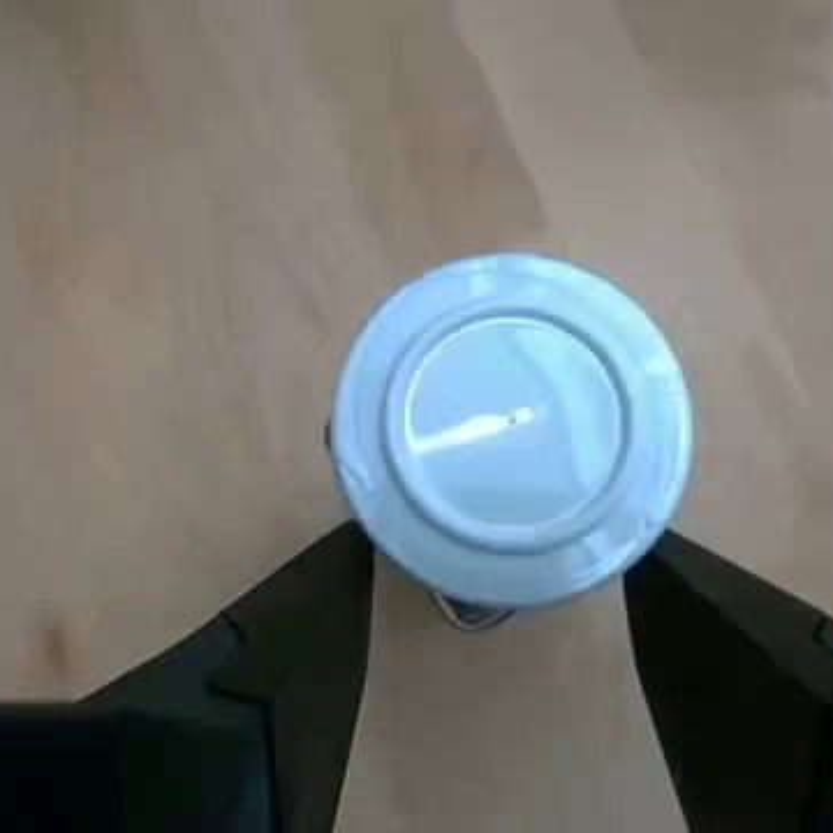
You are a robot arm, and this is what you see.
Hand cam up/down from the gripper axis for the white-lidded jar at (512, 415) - up
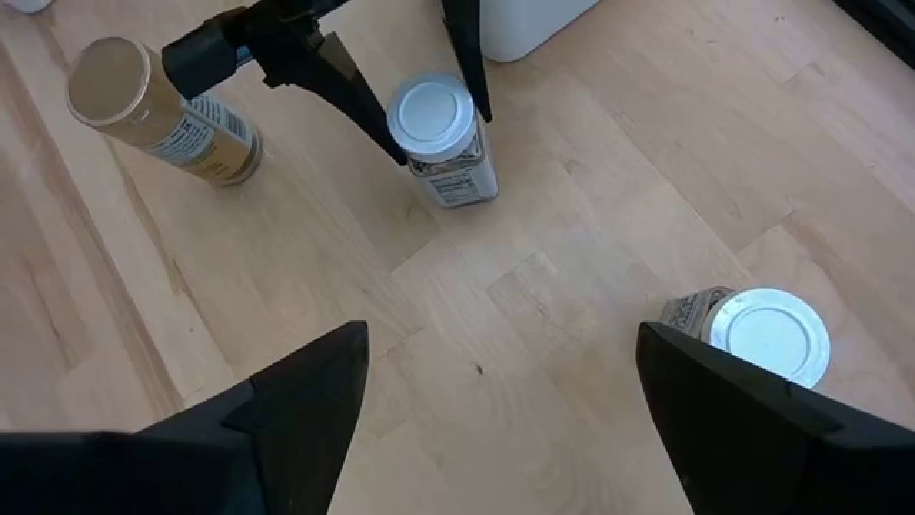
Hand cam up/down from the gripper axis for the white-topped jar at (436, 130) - up
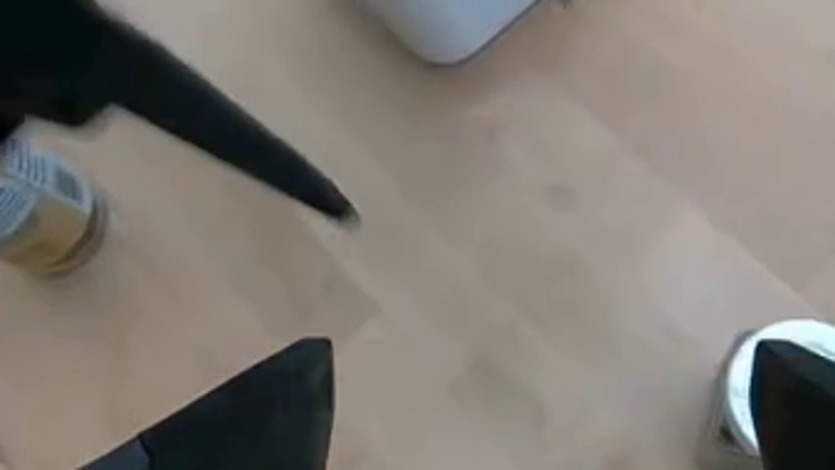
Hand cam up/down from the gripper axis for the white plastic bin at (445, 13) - up
